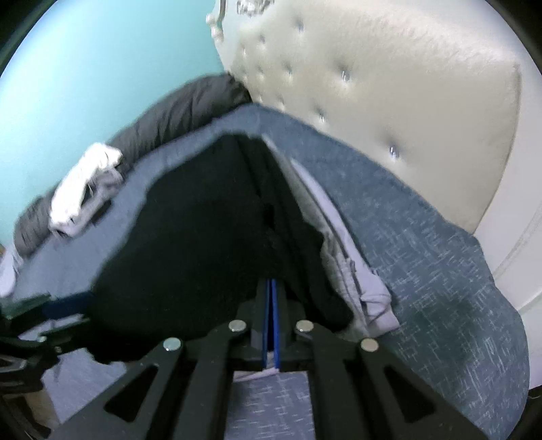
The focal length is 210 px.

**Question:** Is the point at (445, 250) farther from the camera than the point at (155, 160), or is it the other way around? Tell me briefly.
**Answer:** Probably the point at (155, 160).

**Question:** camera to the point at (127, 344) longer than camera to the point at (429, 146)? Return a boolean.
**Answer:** false

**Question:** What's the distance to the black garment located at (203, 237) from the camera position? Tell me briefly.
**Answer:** Roughly 15.9 cm.

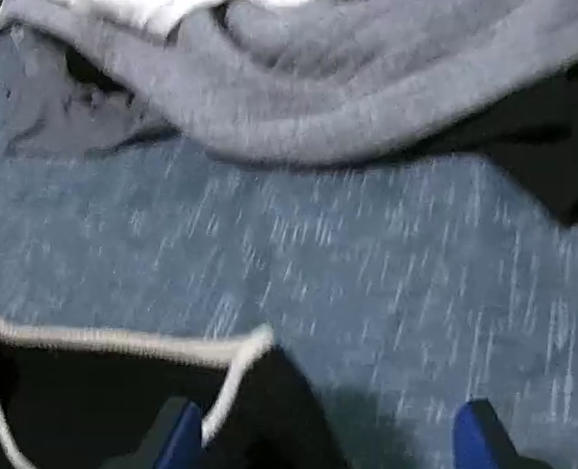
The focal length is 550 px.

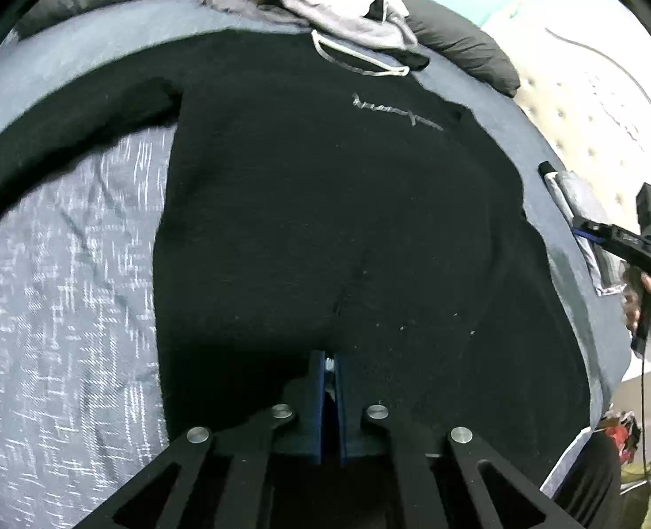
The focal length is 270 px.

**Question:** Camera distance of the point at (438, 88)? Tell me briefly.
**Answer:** Approximately 46.0 cm.

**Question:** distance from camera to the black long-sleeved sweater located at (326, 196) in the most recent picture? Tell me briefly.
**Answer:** 17.5 cm from the camera.

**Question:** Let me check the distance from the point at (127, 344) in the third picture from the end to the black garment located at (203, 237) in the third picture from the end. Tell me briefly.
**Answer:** Looks like 11.6 cm.

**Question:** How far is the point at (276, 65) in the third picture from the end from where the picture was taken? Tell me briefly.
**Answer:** Estimated at 41.1 cm.

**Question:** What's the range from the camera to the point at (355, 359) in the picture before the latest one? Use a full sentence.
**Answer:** The camera is 20.5 cm from the point at (355, 359) in the picture before the latest one.

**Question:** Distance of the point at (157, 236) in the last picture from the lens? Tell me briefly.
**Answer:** It's 12.6 cm away.

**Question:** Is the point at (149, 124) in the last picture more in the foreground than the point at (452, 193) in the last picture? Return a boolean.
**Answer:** true

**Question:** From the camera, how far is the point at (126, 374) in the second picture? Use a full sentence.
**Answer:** The point at (126, 374) in the second picture sits about 21.9 cm away.

